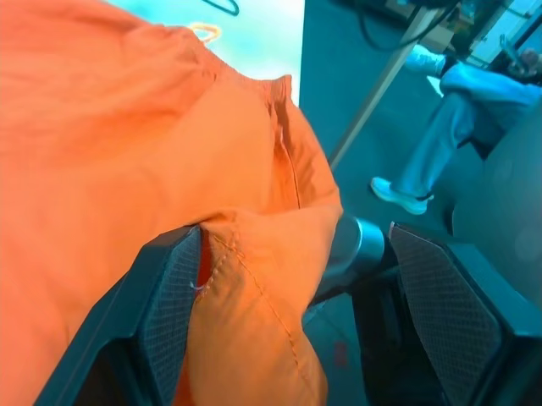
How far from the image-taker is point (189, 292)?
82 mm

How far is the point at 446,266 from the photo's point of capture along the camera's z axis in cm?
7.7

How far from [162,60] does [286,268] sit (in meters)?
0.215

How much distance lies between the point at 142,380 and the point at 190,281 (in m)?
0.024

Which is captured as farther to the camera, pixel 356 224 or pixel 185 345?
pixel 356 224

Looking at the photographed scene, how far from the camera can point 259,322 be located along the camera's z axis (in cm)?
8.5

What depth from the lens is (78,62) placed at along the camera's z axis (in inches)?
9.67

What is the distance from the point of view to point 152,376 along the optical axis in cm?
6.4

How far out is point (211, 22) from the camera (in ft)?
1.324

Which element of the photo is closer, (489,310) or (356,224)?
(489,310)

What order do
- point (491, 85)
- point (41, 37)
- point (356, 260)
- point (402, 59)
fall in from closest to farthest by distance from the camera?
point (41, 37) < point (356, 260) < point (402, 59) < point (491, 85)

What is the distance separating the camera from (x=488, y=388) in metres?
0.064

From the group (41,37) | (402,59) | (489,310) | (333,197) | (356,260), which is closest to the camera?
(489,310)

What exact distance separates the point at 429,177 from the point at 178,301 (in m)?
1.451

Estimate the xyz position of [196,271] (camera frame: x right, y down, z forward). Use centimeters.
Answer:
(-1.9, 1.7, 8.4)

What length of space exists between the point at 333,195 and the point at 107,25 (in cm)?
24.4

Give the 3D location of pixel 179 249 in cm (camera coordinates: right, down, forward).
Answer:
(-2.2, 1.1, 8.1)

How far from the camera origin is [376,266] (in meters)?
0.403

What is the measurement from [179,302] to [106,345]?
0.023 metres

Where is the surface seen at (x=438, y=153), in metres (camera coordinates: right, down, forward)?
(0.642, -0.198, 1.285)

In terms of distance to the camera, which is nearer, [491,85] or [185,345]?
[185,345]

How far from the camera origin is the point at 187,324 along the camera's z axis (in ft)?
0.265

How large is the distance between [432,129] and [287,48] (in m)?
1.026
